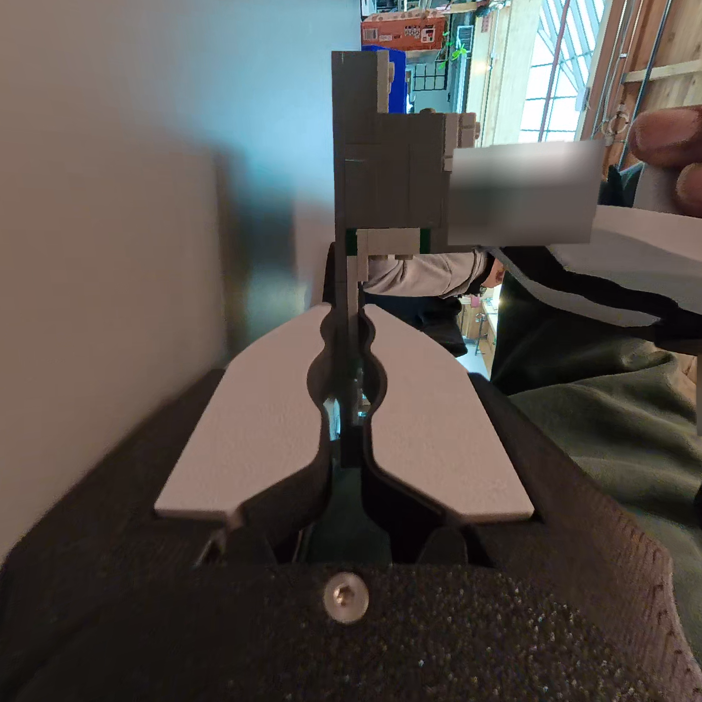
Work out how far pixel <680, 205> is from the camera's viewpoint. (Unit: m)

0.115

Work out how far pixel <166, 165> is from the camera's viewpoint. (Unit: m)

0.093

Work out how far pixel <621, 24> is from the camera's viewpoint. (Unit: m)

3.830

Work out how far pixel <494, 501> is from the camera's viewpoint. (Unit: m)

0.067

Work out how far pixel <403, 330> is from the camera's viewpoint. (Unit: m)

0.111

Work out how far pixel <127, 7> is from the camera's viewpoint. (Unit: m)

0.077

